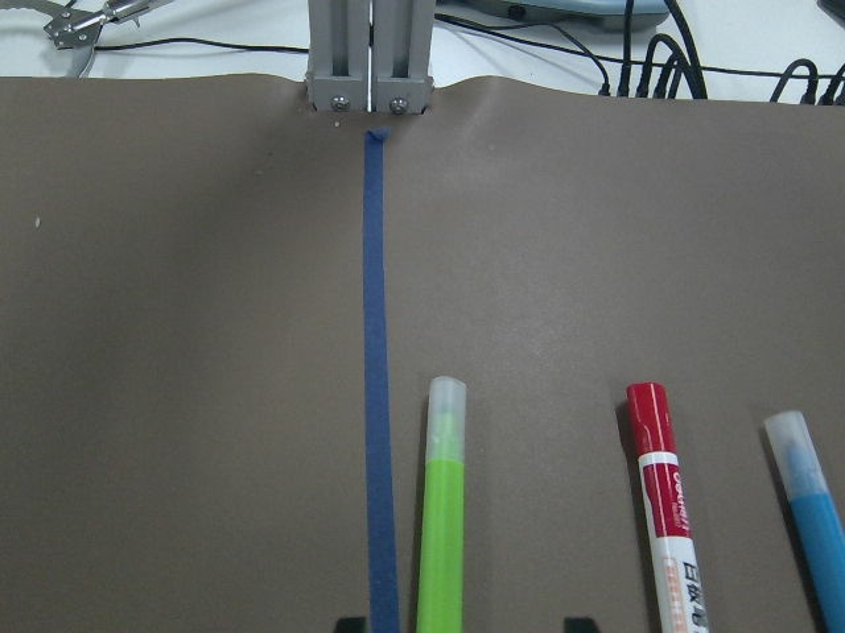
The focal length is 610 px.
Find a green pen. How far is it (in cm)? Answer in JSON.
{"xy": [439, 603], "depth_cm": 21.0}
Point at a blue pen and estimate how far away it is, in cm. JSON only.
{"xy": [811, 501], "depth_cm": 24.0}
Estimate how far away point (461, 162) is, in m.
0.341
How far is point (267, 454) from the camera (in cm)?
24.3
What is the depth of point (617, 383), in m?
0.274
